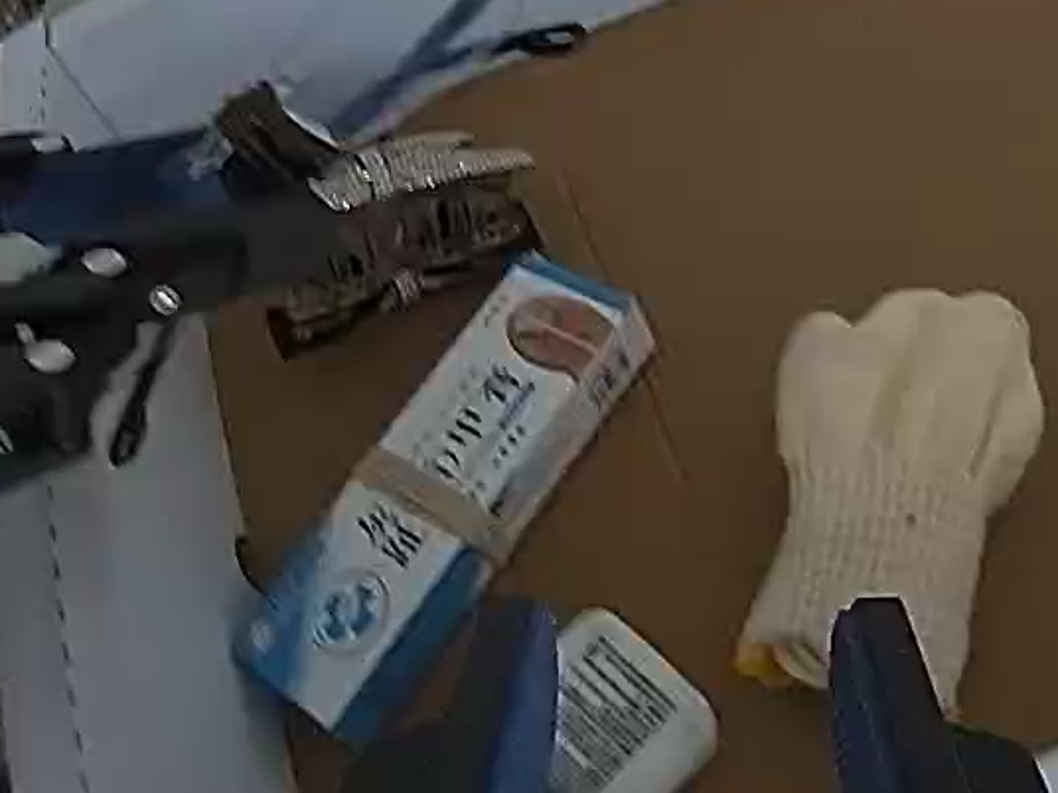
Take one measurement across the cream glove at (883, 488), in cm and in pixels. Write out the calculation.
Actual size ≈ 5.4 cm
Opposite edges: (784, 474), (1005, 507)
Size in the image = √((1005 − 784)² + (507 − 474)²) = 223 px
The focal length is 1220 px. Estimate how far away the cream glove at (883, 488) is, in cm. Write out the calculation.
Distance from the camera = focal length × actual size / size in the image = 1220 × 5.4 / 223 = 29.5 cm
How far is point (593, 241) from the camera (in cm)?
37.8
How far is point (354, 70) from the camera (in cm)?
23.5
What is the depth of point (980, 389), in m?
0.292
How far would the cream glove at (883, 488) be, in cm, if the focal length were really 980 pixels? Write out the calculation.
Distance from the camera = focal length × actual size / size in the image = 980 × 5.4 / 223 = 23.7 cm
